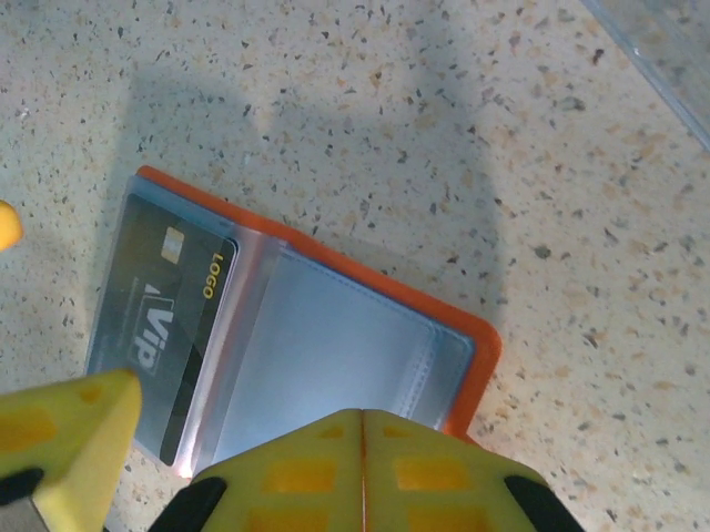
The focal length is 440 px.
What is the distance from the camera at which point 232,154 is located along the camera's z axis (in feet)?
0.492

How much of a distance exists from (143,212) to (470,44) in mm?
120

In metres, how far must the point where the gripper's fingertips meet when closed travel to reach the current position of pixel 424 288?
0.046

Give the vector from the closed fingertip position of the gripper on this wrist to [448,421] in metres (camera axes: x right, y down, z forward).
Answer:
(0.023, 0.005, 0.021)

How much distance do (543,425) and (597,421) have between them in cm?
1.3

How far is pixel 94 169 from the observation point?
0.592 feet

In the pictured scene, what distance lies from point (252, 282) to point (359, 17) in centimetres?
8.6

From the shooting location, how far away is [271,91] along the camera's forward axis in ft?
0.467

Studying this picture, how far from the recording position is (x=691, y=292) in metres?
0.098

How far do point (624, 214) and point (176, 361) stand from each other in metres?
0.141

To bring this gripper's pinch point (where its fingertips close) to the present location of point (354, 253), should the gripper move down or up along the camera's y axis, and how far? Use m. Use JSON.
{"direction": "up", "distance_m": 0.040}

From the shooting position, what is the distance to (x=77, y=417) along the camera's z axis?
0.090 meters

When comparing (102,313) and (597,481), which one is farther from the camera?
(102,313)

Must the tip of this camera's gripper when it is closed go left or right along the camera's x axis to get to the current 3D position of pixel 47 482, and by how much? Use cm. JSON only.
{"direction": "left", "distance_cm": 5.6}

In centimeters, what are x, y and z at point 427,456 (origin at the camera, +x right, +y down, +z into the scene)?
(1.2, 3.0, 7.1)

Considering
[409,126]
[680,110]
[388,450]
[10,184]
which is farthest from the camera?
[10,184]

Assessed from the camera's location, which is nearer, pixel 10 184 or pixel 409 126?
pixel 409 126

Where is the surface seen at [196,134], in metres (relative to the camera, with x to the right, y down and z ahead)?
(-0.058, -0.049, 0.156)

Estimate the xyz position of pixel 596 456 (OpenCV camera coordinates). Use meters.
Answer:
(0.060, 0.046, 0.107)

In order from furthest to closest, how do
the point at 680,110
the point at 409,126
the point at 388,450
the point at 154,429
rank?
the point at 154,429 → the point at 409,126 → the point at 680,110 → the point at 388,450

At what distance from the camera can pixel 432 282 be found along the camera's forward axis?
0.403 feet

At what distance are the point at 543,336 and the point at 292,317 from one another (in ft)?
0.231

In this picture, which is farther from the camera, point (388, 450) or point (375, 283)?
point (375, 283)

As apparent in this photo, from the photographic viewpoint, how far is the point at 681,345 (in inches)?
3.90

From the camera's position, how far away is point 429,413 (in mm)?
114

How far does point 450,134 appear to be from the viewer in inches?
4.67

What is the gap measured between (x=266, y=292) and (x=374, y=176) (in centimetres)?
4.8
